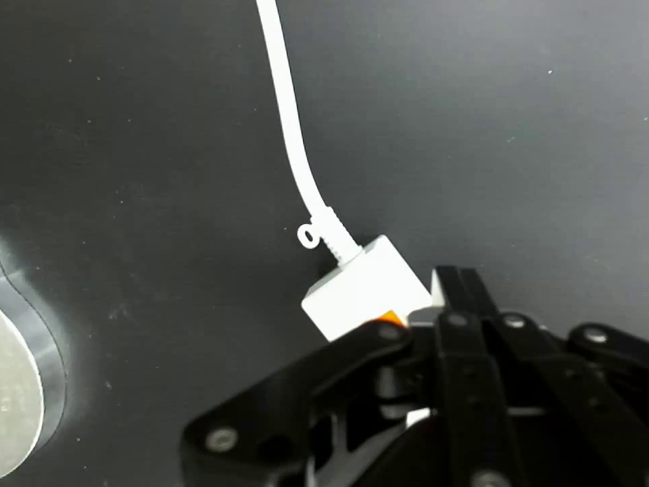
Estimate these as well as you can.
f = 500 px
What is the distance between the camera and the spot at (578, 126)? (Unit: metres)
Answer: Around 0.24 m.
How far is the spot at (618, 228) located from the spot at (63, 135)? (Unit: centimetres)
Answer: Around 31 cm.
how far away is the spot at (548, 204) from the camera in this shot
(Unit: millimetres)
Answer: Around 250 mm.
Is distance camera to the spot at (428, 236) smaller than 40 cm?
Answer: Yep.
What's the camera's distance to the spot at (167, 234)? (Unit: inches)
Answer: Around 12 in.
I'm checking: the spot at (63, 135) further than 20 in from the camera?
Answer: Nope.
